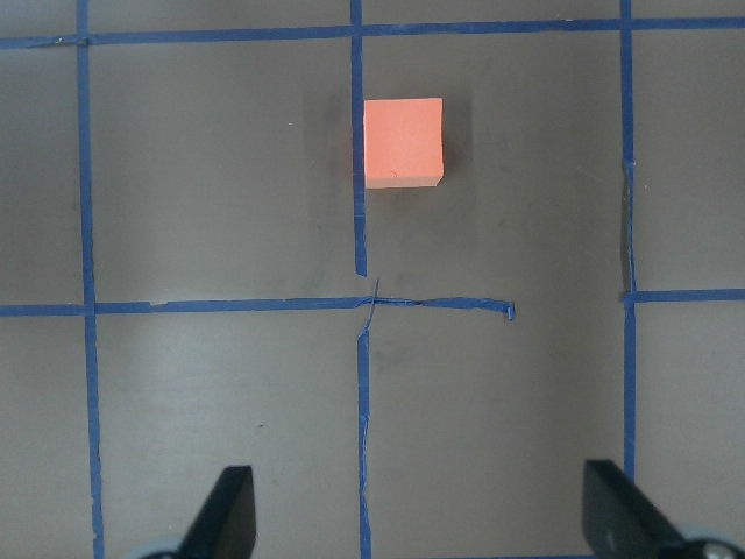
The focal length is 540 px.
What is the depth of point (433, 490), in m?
0.488
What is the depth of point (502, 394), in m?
0.484
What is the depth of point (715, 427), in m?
0.483
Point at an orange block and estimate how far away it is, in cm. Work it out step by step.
Position in the image: (403, 141)
Edge pixels: (365, 144), (443, 142)
Size in pixels = sqrt((443 - 365)^2 + (144 - 142)^2) = 78 px
Physical size ≈ 6.0 cm
Depth = focal length * physical size / size in pixels = 540 * 6.0 / 78 = 41.5 cm
